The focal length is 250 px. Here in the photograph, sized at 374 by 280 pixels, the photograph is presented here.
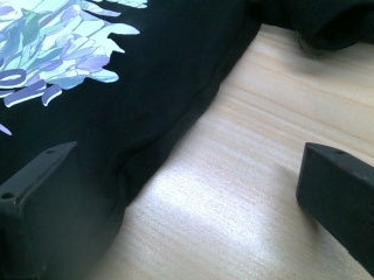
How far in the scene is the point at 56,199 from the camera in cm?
6.7

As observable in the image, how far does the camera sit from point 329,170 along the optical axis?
7.7cm

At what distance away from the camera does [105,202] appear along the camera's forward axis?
8.5cm

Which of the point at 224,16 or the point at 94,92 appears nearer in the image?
the point at 94,92

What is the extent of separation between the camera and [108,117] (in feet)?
0.358

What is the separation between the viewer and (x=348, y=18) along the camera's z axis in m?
0.126

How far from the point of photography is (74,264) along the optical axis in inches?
2.89

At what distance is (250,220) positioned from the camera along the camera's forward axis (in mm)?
98

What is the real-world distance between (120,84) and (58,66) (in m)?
0.036

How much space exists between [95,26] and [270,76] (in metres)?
0.099

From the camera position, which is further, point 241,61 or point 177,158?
point 241,61

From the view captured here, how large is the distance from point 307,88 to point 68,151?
0.368 ft

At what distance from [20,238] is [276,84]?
12.0cm

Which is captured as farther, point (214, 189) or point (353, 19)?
point (353, 19)

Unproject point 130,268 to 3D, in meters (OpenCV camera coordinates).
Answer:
(-0.020, 0.046, 0.088)

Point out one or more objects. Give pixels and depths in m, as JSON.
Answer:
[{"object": "black cloth", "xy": [96, 117], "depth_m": 0.109}]

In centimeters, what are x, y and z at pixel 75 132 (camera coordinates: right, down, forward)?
(-4.8, -0.3, 10.5)

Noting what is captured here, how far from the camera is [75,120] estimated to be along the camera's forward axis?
108 millimetres
